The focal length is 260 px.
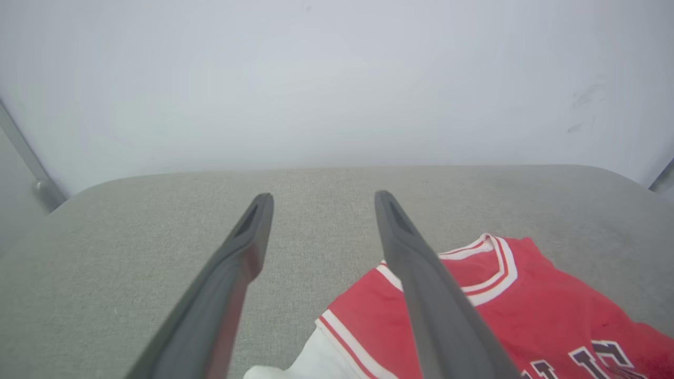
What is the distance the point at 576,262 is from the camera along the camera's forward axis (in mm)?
302

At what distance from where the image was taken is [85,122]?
55.7 cm

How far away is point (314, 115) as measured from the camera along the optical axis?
595 mm

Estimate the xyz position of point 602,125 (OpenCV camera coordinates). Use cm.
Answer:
(76.0, -15.7, 68.9)

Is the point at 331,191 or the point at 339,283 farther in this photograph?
the point at 331,191

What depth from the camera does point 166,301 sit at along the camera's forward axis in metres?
0.248

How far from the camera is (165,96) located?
1.782 feet

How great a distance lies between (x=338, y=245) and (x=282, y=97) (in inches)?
15.17

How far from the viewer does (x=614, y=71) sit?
604mm

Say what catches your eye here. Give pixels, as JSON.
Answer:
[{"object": "garment", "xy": [526, 316]}]

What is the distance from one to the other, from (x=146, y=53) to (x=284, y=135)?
0.312m

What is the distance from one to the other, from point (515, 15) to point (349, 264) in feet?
2.019

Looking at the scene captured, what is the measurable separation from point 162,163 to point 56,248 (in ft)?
1.187

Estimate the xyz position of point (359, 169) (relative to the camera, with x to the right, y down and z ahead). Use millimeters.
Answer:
(47, -22, 481)

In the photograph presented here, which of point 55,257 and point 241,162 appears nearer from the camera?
point 55,257

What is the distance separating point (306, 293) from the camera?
25.9 cm

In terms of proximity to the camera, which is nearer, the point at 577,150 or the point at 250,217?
the point at 250,217

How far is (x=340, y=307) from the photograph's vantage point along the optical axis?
0.806ft
